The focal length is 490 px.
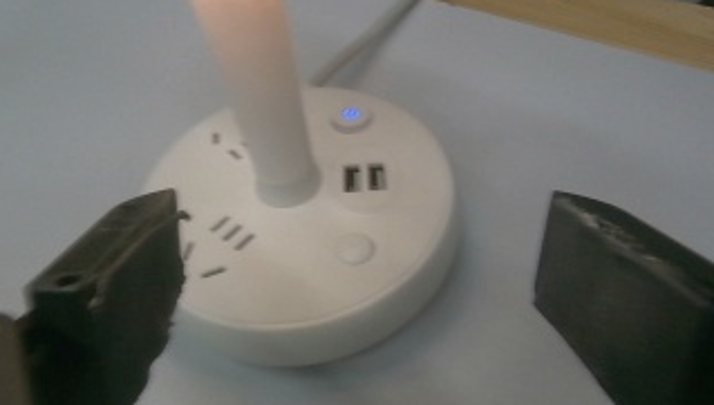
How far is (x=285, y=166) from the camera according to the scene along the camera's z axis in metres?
0.156

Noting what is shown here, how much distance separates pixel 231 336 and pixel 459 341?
0.075m

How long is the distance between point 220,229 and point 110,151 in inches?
4.53

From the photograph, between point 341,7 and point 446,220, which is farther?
point 341,7

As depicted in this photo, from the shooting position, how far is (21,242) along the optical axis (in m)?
0.203

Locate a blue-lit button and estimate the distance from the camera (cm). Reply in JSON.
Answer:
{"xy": [350, 115], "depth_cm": 19.5}

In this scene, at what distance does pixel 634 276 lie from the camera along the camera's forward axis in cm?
7.8

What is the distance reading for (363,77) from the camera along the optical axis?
0.262 metres

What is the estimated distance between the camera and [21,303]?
0.183m

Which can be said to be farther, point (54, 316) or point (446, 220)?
point (446, 220)

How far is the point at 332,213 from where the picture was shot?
0.540 feet

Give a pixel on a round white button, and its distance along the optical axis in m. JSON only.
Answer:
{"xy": [352, 251], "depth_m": 0.155}

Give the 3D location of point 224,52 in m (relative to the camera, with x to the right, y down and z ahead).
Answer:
(-0.035, -0.039, 0.123)

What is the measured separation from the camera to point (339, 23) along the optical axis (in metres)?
0.301

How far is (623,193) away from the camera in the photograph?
0.201 m

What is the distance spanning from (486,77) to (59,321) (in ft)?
0.766

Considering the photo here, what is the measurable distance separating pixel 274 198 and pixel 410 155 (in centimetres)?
5.2

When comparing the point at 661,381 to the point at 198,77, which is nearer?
the point at 661,381

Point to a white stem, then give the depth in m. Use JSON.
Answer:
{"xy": [251, 61], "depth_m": 0.125}

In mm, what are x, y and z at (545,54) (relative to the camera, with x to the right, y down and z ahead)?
(97, -78, 263)
